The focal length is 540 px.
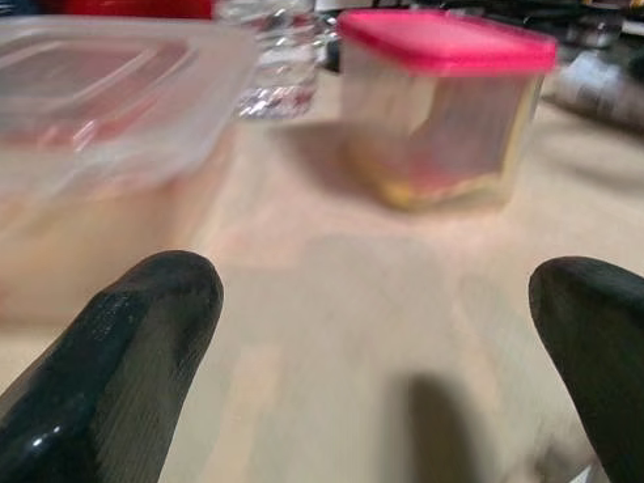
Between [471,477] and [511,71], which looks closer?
[471,477]

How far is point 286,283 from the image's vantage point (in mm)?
171

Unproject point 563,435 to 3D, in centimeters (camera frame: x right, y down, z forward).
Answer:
(5.7, 4.6, 12.6)

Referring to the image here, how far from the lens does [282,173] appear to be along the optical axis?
9.53 inches

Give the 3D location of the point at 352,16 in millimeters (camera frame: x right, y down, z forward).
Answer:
(14, -102, 236)

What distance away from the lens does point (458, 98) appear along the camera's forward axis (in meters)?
0.187

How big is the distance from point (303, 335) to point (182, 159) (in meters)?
0.059

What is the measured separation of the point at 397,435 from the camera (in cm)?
12.3

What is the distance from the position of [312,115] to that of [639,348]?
0.265m

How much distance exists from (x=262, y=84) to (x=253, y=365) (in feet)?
0.673

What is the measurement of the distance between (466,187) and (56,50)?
17.7 centimetres

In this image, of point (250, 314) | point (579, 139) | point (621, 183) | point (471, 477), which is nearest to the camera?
point (471, 477)

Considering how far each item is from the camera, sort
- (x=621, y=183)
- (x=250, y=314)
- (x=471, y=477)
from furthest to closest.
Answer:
(x=621, y=183)
(x=250, y=314)
(x=471, y=477)

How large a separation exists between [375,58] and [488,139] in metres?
0.054

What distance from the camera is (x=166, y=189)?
127mm

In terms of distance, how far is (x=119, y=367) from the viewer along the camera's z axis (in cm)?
6.2

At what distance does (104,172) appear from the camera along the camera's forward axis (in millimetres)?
118

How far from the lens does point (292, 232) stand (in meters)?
0.198

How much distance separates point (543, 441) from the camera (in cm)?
12.4

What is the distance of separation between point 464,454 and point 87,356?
0.293 ft

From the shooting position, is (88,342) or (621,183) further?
(621,183)

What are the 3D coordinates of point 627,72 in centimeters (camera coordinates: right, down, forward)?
(18.1, -10.0, 30.8)

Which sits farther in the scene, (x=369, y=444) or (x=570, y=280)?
(x=369, y=444)
